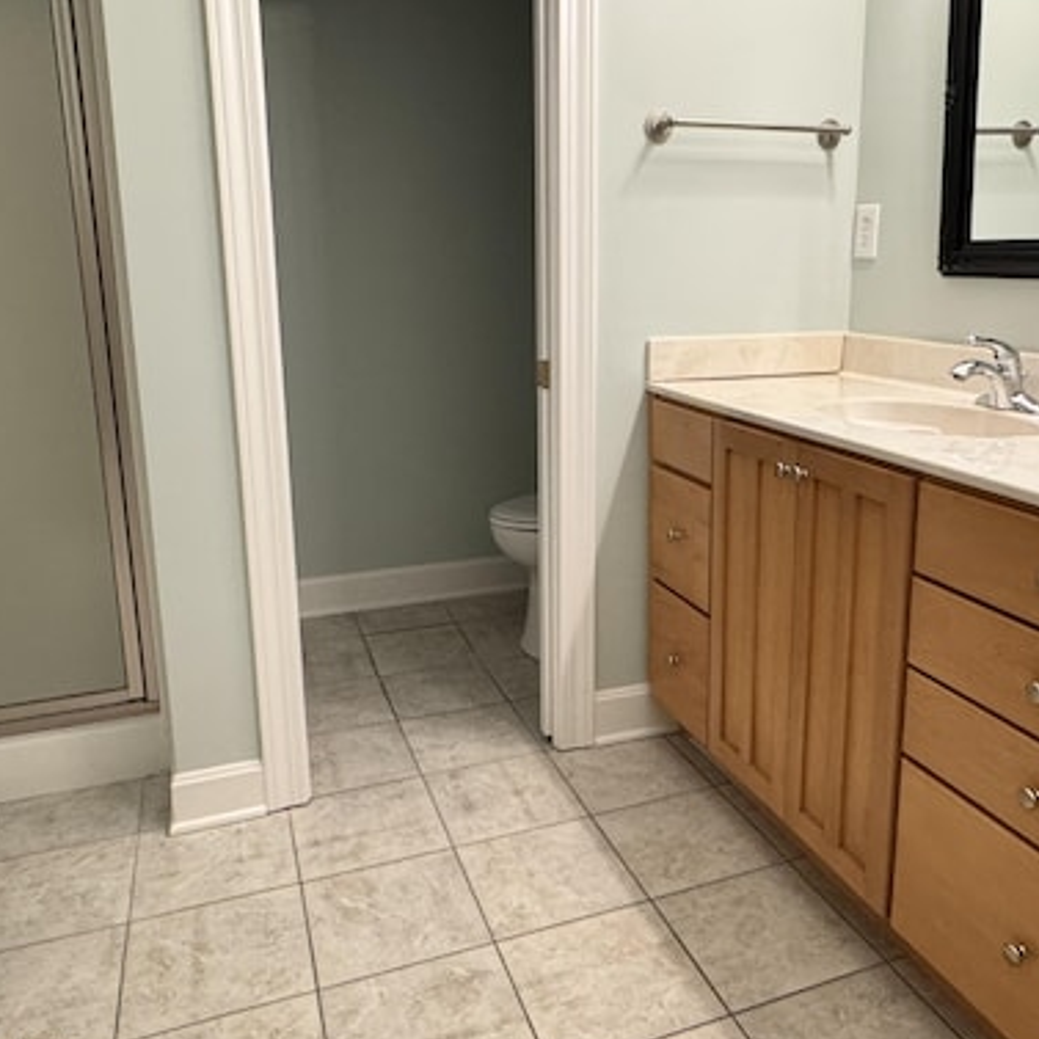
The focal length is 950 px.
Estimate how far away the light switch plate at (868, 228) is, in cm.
225.0
